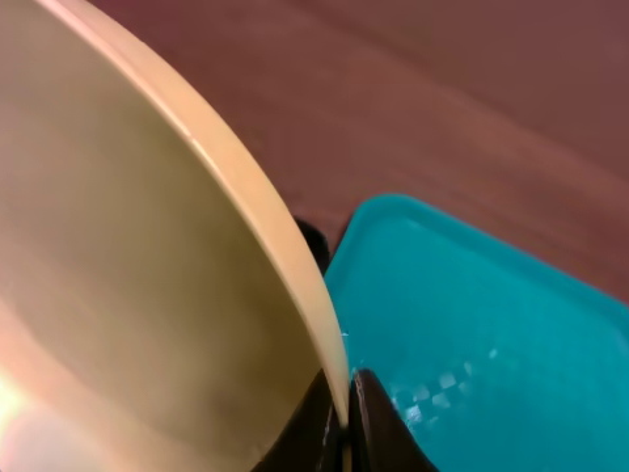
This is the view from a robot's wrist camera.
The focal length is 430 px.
Input: Quick one: depth of the point at (351, 245) in cm?
Output: 34.3
Input: Who's closer to the camera, the point at (343, 163) or the plate at (85, 262)?
Output: plate at (85, 262)
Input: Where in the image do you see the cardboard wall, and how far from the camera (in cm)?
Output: not in view
